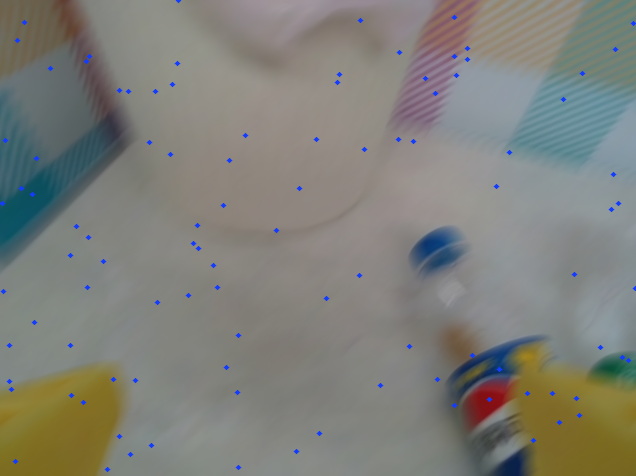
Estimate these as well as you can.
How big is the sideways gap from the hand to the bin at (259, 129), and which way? Left 32 mm.
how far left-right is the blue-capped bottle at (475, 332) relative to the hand Right 106 mm.
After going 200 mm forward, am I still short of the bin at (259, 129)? No.
